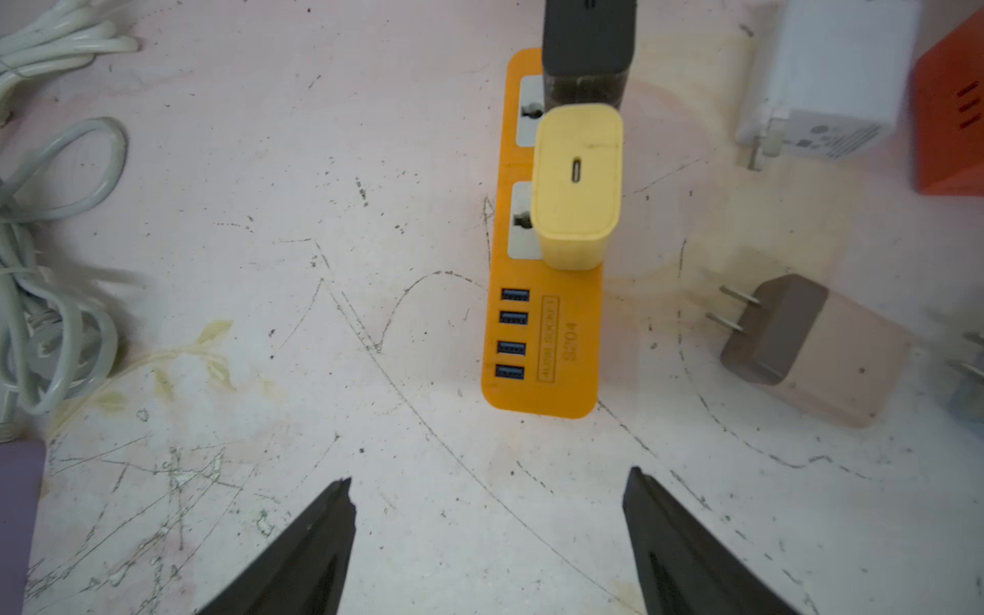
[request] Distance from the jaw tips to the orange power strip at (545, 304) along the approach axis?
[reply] Close to 0.070 m.
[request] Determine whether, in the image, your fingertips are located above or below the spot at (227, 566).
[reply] The fingertips appear above the spot at (227, 566) in the image.
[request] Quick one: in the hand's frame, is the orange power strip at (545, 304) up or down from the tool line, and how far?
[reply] You'd move 0.021 m up.
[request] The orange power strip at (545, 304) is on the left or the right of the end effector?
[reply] Right, judging by the image.
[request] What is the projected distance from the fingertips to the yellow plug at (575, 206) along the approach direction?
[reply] Still 0.047 m.
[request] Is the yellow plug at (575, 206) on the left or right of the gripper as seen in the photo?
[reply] Right, judging by the image.
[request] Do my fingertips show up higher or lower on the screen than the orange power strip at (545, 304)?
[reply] In the shot, the fingertips appear lower than the orange power strip at (545, 304).
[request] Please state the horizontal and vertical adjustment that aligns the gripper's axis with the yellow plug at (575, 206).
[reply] It's 0.027 m right and 0.065 m up.
